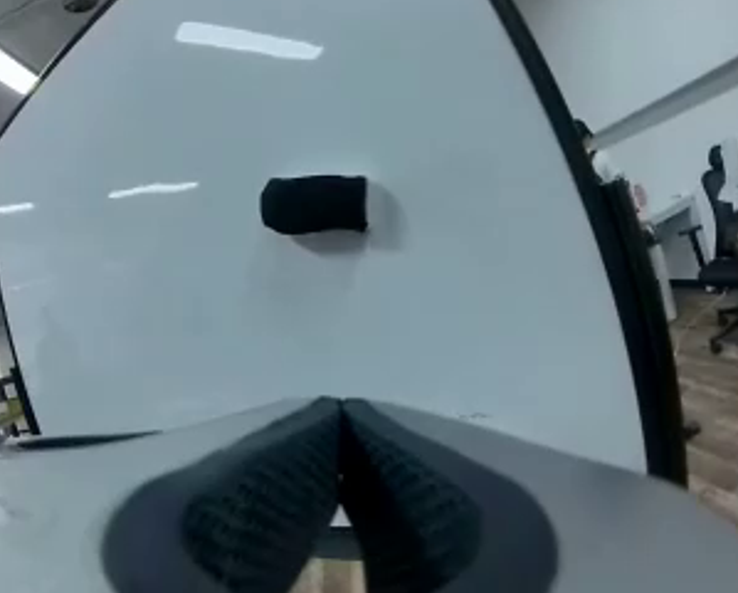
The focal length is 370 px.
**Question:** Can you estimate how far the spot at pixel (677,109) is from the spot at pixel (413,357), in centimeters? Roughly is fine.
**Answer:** About 285 centimeters.

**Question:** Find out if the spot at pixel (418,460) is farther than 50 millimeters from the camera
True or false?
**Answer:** True.

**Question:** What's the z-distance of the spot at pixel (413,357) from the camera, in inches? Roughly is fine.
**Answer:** About 15 inches.

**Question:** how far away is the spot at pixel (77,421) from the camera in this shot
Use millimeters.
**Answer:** About 628 millimeters.

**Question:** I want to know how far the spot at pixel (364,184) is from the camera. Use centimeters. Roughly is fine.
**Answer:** About 34 centimeters.

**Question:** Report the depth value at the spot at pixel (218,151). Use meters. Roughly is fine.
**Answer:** About 0.41 meters.

